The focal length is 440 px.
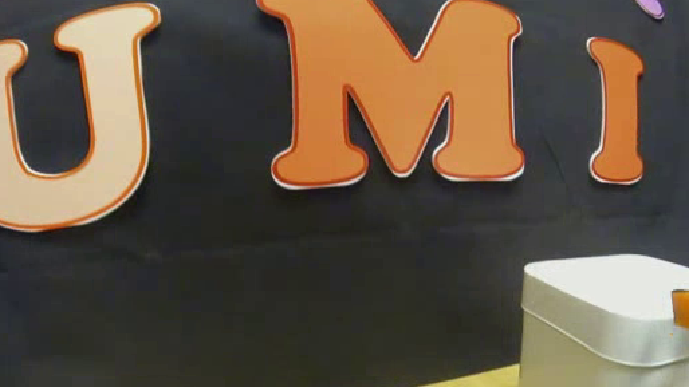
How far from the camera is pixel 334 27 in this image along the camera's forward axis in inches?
19.68

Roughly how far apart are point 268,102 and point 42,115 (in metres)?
0.259

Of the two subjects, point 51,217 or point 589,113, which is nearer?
point 51,217

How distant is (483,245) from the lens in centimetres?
62.5

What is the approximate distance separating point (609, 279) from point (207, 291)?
48.7 centimetres

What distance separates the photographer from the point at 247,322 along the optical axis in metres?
0.514

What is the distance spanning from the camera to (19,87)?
0.380 m

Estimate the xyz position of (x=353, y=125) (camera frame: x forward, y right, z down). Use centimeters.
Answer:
(52.4, 1.3, -9.6)

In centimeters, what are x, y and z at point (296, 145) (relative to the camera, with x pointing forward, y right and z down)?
(50.2, -5.3, -6.5)

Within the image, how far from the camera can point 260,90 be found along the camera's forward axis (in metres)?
0.481

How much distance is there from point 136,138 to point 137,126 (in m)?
0.016

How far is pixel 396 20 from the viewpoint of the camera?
1.733 feet

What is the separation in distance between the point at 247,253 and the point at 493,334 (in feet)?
1.477

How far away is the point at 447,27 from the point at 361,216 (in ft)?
1.083

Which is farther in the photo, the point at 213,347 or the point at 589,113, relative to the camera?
the point at 589,113

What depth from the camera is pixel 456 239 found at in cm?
60.5

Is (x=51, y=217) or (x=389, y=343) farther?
(x=389, y=343)

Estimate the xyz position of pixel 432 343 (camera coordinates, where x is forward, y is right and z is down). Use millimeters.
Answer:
(624, 145, 256)

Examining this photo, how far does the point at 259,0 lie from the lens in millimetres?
464

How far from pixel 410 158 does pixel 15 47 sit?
1.676 ft

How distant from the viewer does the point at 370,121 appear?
53.0 cm
